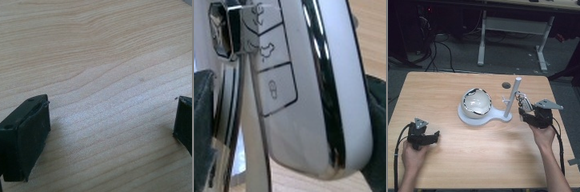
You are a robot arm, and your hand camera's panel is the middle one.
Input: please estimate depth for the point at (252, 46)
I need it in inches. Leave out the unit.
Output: 3.5
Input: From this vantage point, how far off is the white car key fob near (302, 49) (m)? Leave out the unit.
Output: 0.077
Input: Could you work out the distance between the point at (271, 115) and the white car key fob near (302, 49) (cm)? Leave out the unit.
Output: 2.3
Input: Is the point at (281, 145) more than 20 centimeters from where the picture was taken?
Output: no
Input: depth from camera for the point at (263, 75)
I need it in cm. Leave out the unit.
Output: 8.9
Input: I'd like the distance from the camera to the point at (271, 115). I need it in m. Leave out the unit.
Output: 0.090
